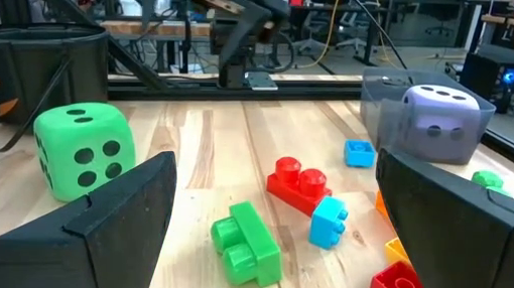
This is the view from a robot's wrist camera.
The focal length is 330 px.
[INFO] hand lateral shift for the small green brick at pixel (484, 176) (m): right: 0.228
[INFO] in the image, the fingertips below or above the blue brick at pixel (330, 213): above
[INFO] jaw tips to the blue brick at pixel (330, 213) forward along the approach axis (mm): 138
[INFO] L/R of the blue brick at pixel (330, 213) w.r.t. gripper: right
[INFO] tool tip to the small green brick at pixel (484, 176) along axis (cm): 19.5
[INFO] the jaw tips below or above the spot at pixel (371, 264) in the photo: above
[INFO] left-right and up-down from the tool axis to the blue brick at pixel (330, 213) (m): right: 0.056 and down: 0.126
